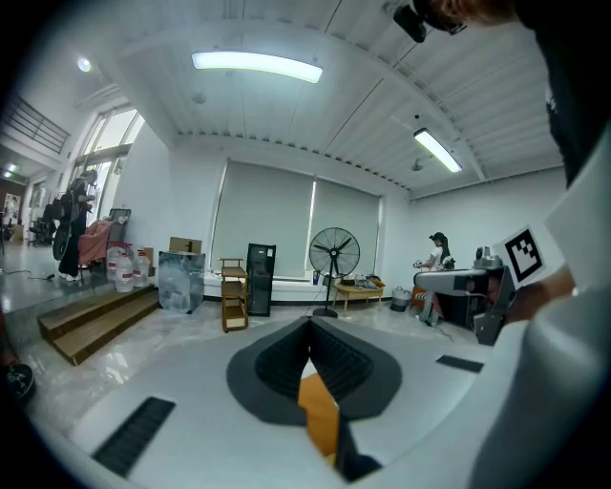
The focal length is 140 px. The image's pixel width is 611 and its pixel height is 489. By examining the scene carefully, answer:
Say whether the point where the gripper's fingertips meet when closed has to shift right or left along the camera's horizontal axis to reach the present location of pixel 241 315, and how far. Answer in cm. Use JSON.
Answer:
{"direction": "left", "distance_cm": 89.0}

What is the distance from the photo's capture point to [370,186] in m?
3.070

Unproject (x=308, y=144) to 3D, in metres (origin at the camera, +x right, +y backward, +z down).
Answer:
(0.036, -2.303, -1.863)

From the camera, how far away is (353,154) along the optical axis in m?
2.402

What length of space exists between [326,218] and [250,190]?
1.597m

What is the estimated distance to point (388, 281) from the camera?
317.6 centimetres

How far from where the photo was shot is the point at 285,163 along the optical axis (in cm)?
257.7

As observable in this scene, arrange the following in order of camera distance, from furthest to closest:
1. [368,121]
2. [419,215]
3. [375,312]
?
1. [419,215]
2. [375,312]
3. [368,121]

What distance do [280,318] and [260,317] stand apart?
297 mm

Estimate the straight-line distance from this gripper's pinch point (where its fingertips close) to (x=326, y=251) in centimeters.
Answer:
214.6

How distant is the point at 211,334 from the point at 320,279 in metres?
2.018

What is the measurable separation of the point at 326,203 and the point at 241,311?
254.3cm

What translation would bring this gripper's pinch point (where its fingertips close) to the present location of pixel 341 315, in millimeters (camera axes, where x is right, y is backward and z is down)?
(583, -2186, 1135)

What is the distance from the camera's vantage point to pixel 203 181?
2.099 metres

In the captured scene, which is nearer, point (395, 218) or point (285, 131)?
point (285, 131)

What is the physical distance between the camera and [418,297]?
241.0 cm

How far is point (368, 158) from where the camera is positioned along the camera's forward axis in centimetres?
242.4

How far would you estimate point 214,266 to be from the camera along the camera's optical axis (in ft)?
7.672

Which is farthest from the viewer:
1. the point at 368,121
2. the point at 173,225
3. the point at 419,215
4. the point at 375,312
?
the point at 419,215

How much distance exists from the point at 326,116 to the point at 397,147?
1317 mm

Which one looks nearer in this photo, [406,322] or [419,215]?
[406,322]

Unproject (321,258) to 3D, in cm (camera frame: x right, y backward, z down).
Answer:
(22.8, -225.6, 18.7)

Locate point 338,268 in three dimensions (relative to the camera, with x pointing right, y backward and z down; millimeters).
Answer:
(491, -2189, 347)

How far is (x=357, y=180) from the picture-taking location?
9.596ft

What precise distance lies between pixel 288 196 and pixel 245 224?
99.5 centimetres

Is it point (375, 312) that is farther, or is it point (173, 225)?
point (375, 312)

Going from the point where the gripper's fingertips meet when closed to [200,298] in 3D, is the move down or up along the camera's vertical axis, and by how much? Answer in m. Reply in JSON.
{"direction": "down", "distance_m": 0.788}
